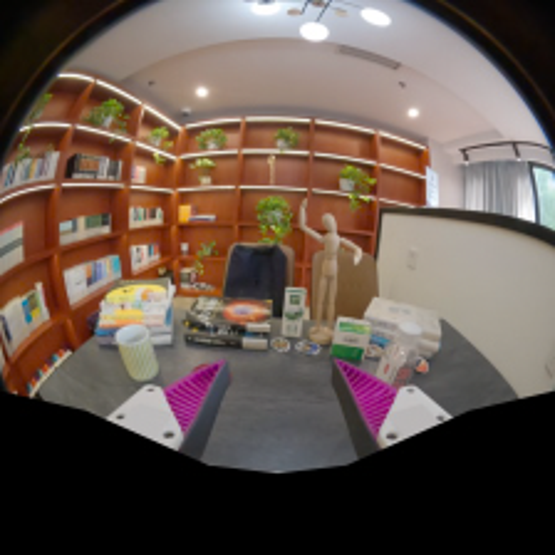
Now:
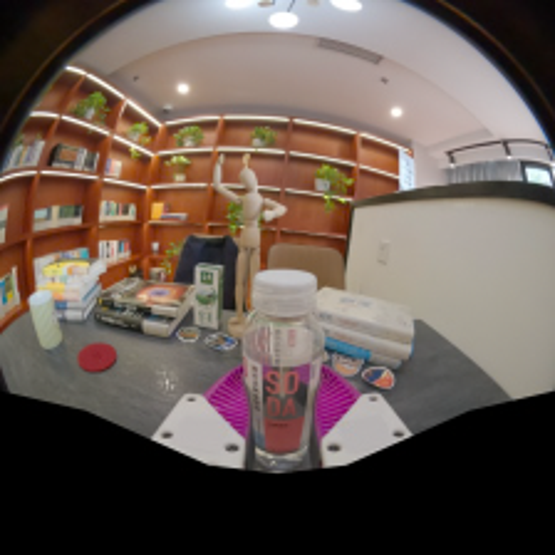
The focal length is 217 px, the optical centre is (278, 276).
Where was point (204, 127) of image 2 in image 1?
[226, 129]
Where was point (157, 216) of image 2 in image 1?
[185, 219]
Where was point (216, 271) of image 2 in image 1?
[302, 293]
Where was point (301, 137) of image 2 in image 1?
[322, 137]
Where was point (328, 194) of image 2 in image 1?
[353, 194]
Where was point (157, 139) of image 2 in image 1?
[178, 143]
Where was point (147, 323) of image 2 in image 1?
[246, 340]
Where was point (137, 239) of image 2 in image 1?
[166, 241]
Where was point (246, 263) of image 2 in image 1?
[326, 287]
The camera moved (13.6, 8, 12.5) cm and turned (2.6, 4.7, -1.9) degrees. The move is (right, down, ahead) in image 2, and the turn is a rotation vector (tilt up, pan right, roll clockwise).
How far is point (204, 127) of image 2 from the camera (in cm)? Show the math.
In image 1: (226, 129)
Lens distortion: too large to triangulate
Depth by eye ≈ 203.2 cm
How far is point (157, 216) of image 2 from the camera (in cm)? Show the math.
In image 1: (185, 219)
Lens distortion: too large to triangulate
Depth by eye ≈ 216.4 cm
